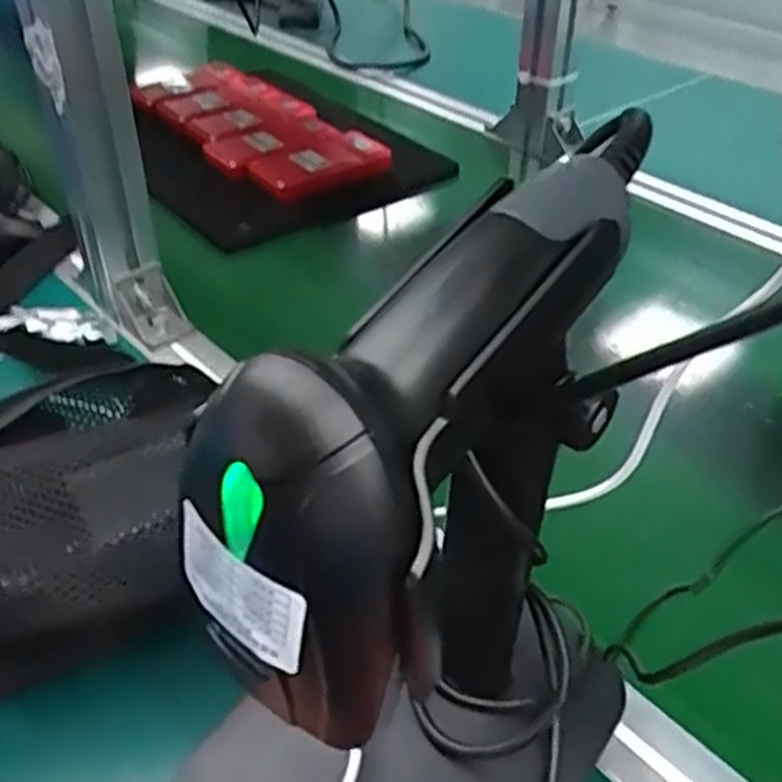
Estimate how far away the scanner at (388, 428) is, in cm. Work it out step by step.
Endpoints: (640, 111), (294, 726)
Physical span ≈ 17.1 cm
Span in pixels = √((640 - 294)² + (726 - 111)²) = 706 px
Focal length ≈ 830 px
Depth = focal length × physical span / span in pixels = 830 × 17.1 / 706 = 20.1 cm
